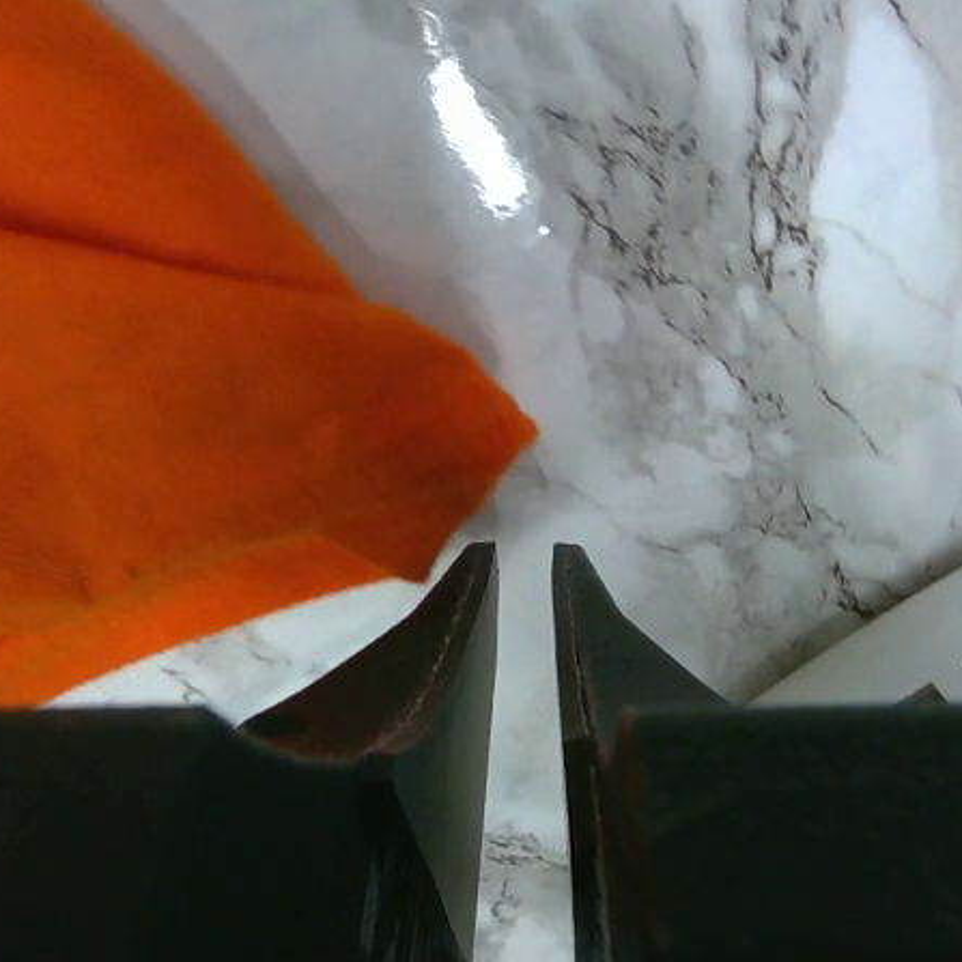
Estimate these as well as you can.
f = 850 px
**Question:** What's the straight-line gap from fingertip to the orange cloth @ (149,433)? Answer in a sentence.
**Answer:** The gap from the gripper tips to the orange cloth is around 2.5 inches.

